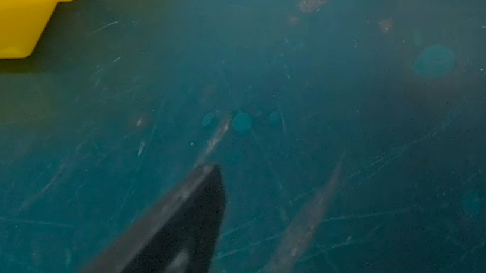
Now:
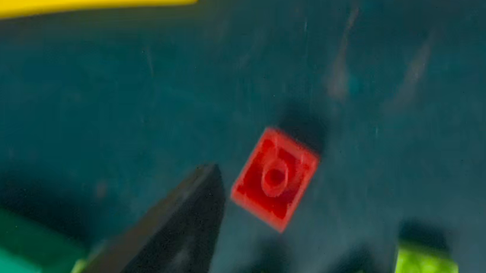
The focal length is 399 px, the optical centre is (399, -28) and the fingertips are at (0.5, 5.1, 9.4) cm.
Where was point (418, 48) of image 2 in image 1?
[307, 201]
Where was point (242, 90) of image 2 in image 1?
[4, 258]
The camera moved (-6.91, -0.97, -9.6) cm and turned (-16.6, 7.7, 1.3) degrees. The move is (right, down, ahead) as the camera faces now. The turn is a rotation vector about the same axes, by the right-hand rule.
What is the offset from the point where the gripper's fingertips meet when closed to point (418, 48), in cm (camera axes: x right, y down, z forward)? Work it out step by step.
In image 1: (307, 201)
Lens distortion: small
Corrected for the turn = (307, 201) rotated by (16.6, -7.7, -1.3) degrees = (266, 74)
Disparity in x = 266 - 418 = -152 px
Pixels from centre = 266 - 399 = -133 px
Depth = (focal length * move right - pixels from centre * move ahead) / disparity = (399 * (-6.91) - (-133) * (-9.6)) / (-152) = (-2757.09 - 1276.8) / (-152) = -4033.89 / (-152) = 26.5 cm
Right of the camera: about 1.3 cm
Down from the camera: about 4.7 cm
From the fingertips = (right, down, depth) - fingertips = (1.3, 4.7, 26.5) - (0.5, 5.1, 9.4) = (0.8, -0.4, 17.1) cm
Would the fingertips close on that exact spot? no
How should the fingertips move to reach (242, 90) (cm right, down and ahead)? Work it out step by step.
In image 1: (4, 258)
Lens distortion: small
Corrected for the turn = (4, 258) rotated by (16.6, -7.7, -1.3) degrees = (-34, 145)
Disparity in x = -34 - 242 = -276 px
Pixels from centre = -34 - 399 = -433 px
Depth = (focal length * move right - pixels from centre * move ahead) / disparity = (399 * (-6.91) - (-433) * (-9.6)) / (-276) = (-2757.09 - 4156.8) / (-276) = -6913.89 / (-276) = 25.1 cm
Right of the camera: about -9.9 cm
Down from the camera: about 6.9 cm
From the fingertips = (right, down, depth) - fingertips = (-9.9, 6.9, 25.1) - (0.5, 5.1, 9.4) = (-10.4, 1.8, 15.7) cm
Would the fingertips close on that exact spot? no
